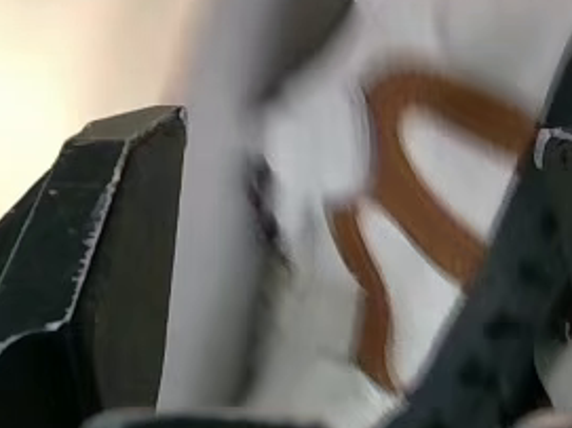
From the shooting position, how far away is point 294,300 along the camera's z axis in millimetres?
192

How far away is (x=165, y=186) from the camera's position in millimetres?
86

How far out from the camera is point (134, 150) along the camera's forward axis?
0.08 m

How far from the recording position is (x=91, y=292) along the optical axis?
0.211 ft

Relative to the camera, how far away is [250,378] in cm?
20.0

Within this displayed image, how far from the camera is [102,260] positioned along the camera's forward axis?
0.07 meters
